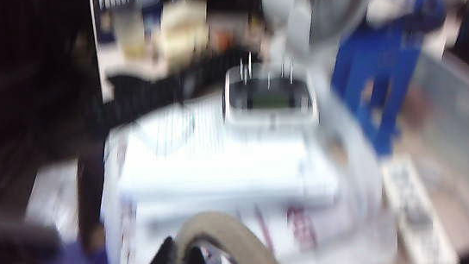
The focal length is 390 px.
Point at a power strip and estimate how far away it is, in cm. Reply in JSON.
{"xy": [433, 257], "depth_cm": 56.6}
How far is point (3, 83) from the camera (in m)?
1.247
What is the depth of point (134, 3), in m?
1.313
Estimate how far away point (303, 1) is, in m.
0.794
